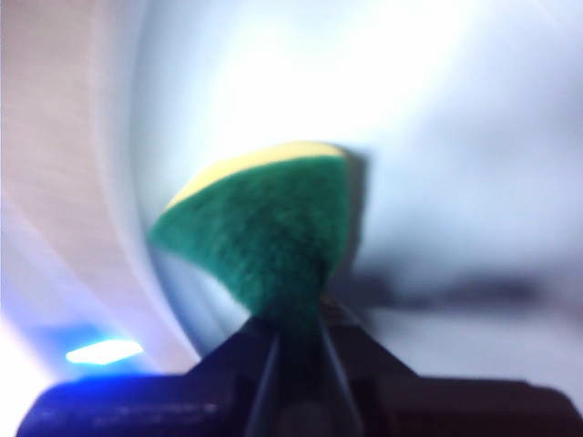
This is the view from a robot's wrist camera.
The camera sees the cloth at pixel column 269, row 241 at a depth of 5.4 inches.
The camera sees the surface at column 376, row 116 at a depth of 5.7 inches.
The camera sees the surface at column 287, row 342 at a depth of 4.0 inches.
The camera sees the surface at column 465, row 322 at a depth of 6.5 inches.
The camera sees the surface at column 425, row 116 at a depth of 5.6 inches.
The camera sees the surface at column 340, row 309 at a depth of 4.8 inches.
